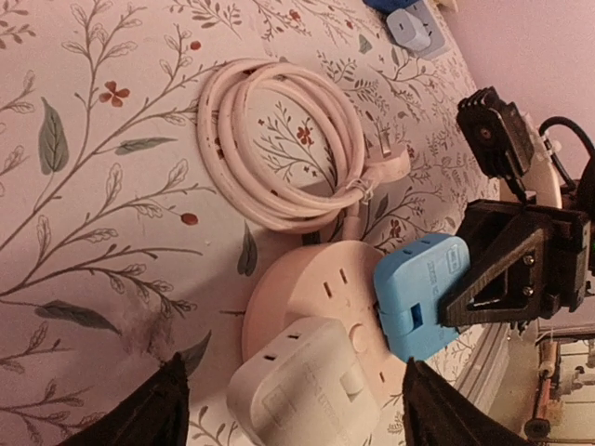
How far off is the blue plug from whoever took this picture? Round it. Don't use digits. fifteen centimetres
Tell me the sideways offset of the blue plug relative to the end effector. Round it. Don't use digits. right six centimetres
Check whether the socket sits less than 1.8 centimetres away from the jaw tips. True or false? false
